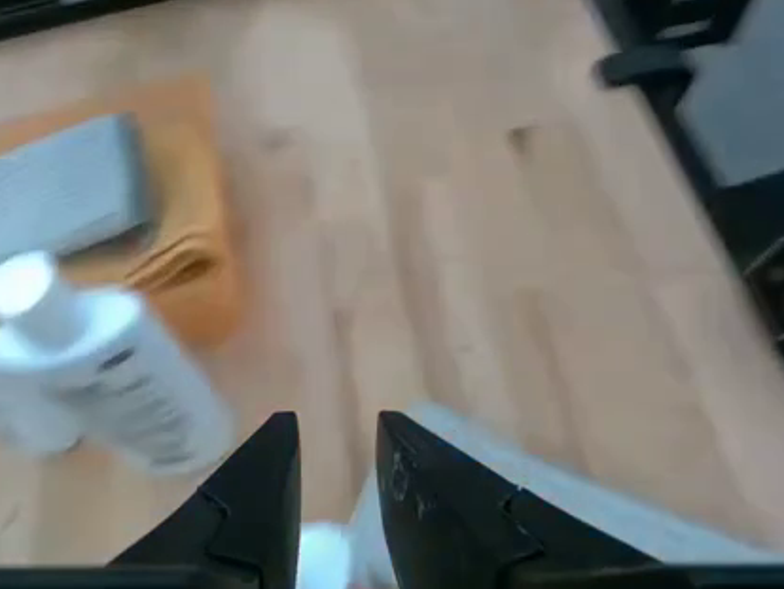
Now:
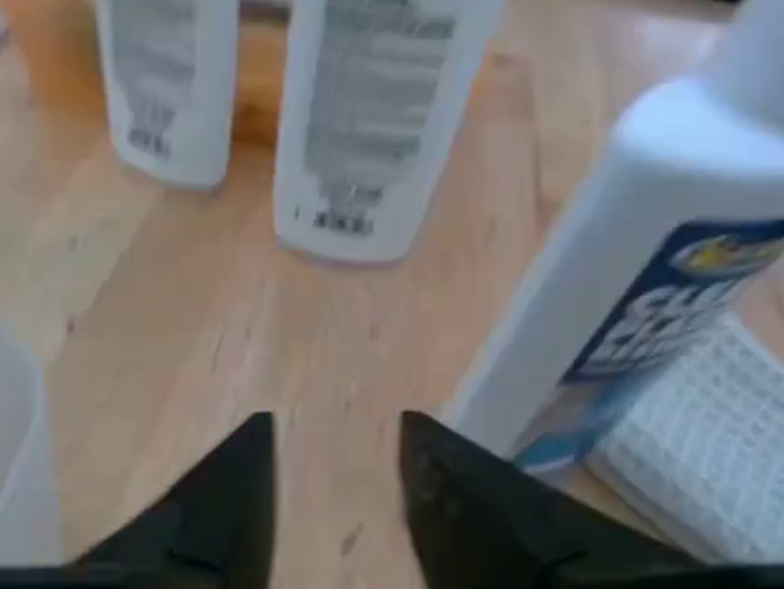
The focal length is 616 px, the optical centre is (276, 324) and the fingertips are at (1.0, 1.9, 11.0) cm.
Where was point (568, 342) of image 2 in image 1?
out of view
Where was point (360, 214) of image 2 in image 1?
[176, 454]
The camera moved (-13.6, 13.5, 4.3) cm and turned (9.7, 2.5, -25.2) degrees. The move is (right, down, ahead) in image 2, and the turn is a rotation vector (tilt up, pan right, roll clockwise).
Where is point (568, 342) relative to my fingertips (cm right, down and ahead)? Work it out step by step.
In image 1: out of view, so can't triangulate
Depth ≈ 13.2 cm
Right of the camera = (x - centre x) × depth / focal length = (568 - 276) × 13.2 / 616 = 6.3 cm
Down from the camera = (y - centre y) × depth / focal length = (342 - 324) × 13.2 / 616 = 0.4 cm
From the fingertips = (right, down, depth) - fingertips = (6.3, 0.4, 13.2) - (1.0, 1.9, 11.0) = (5.3, -1.5, 2.2) cm
Would closing now pinch that exact spot? no
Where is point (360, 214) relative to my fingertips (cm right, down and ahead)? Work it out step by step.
In image 1: (176, 454)
Lens distortion: small
Corrected for the turn = (176, 454) rotated by (-9.7, -2.5, 25.2) degrees = (72, 501)
Shift in x = 72 - 360 = -288 px
Pixels from centre = 72 - 276 = -204 px
Depth = (focal length × move right - pixels from centre × move ahead) / shift = (616 × (-13.6) - (-204) × 4.3) / (-288) = (-8377.6 - (-877.2)) / (-288) = -7500.4 / (-288) = 26.0 cm
Right of the camera = (x - centre x) × depth / focal length = (360 - 276) × 26.0 / 616 = 3.5 cm
Down from the camera = (y - centre y) × depth / focal length = (214 - 324) × 26.0 / 616 = -4.6 cm
From the fingertips = (right, down, depth) - fingertips = (3.5, -4.6, 26.0) - (1.0, 1.9, 11.0) = (2.5, -6.5, 15.0) cm
Would closing now pinch that exact spot? no
